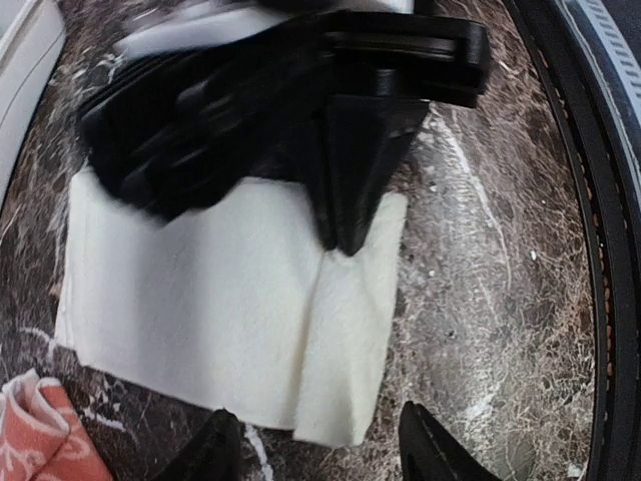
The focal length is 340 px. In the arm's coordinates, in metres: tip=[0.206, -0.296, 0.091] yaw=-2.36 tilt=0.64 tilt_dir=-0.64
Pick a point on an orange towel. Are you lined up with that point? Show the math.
Orange towel: at (45, 443)
Going straight down, the gripper lands at: (333, 385)
Error right in the image ~ -0.177 m
Error up in the image ~ -0.057 m
Image right, in the arm's axes = (cos(yaw), sin(yaw)) = (cos(-2.36), sin(-2.36)) = (-0.710, -0.704)
Image up, in the arm's axes = (-sin(yaw), cos(yaw)) = (0.704, -0.710)
Move = error right * image right + error up * image up = -0.177 * (-0.710, -0.704) + (-0.057) * (0.704, -0.710) = (0.086, 0.165) m
Goal = tip + move = (0.206, -0.296) + (0.086, 0.165) = (0.292, -0.131) m
Length of the move = sqrt(0.086**2 + 0.165**2) = 0.186 m
Lined up (within 0.02 m)? 0.186 >= 0.02, so no
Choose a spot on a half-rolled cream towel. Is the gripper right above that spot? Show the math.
Half-rolled cream towel: at (221, 308)
Going straight down, the gripper lands at: (333, 385)
Error right in the image ~ -0.060 m
Error up in the image ~ 0.037 m
Image right, in the arm's axes = (cos(yaw), sin(yaw)) = (cos(-2.36), sin(-2.36)) = (-0.710, -0.704)
Image up, in the arm's axes = (-sin(yaw), cos(yaw)) = (0.704, -0.710)
Move = error right * image right + error up * image up = -0.060 * (-0.710, -0.704) + 0.037 * (0.704, -0.710) = (0.069, 0.016) m
Goal = tip + move = (0.206, -0.296) + (0.069, 0.016) = (0.275, -0.280) m
Length of the move = sqrt(0.069**2 + 0.016**2) = 0.071 m
Lined up (within 0.02 m)? 0.071 >= 0.02, so no
